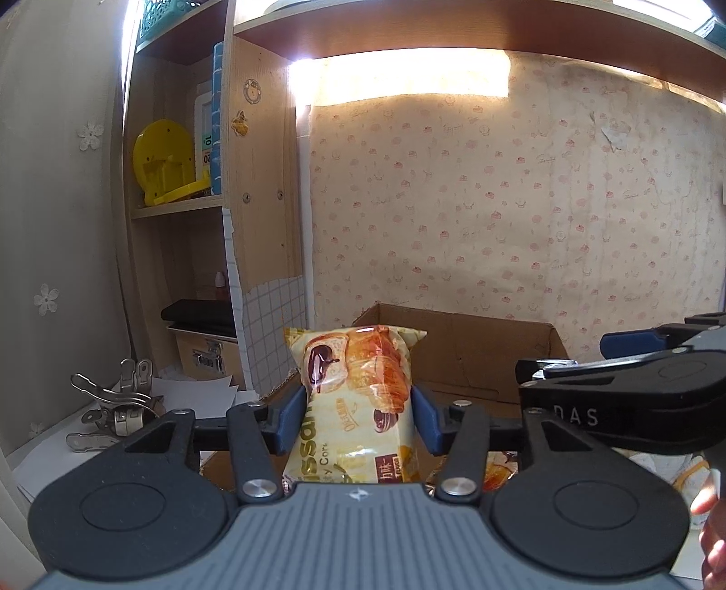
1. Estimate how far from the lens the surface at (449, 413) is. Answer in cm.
10.6 centimetres.
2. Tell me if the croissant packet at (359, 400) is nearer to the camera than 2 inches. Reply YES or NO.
NO.
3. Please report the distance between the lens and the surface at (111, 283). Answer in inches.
14.2 inches.
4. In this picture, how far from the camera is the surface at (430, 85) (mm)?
321 millimetres.
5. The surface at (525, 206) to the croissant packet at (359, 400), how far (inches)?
12.0 inches.
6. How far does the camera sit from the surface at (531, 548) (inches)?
1.5 inches.
